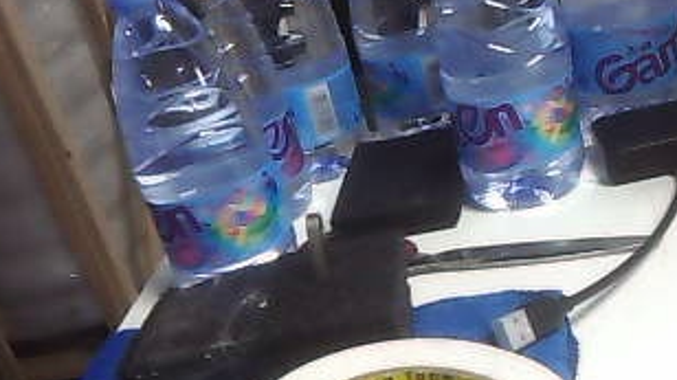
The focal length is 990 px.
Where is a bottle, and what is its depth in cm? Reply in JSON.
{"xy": [506, 64], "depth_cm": 48.7}
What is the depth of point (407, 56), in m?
0.599
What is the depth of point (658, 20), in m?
0.549
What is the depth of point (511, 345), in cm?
39.0
